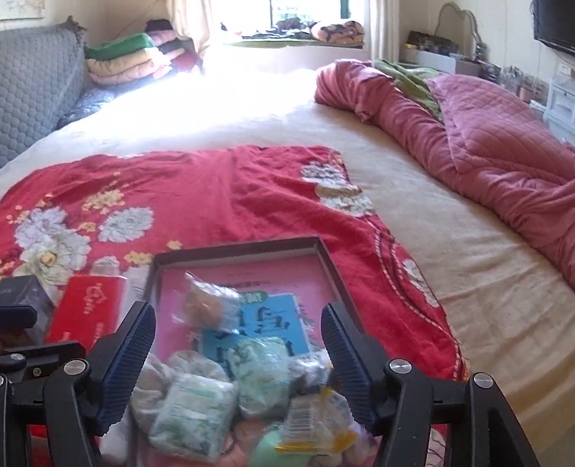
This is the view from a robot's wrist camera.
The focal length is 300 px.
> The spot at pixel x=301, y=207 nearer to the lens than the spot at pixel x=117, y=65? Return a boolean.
True
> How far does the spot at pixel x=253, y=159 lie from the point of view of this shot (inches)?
26.3 inches.
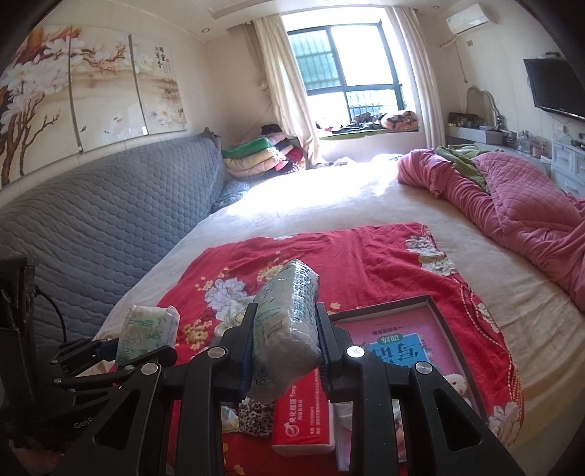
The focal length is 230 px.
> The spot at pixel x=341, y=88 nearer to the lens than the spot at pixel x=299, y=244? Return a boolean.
False
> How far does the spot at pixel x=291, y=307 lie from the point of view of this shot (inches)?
3.8 inches.
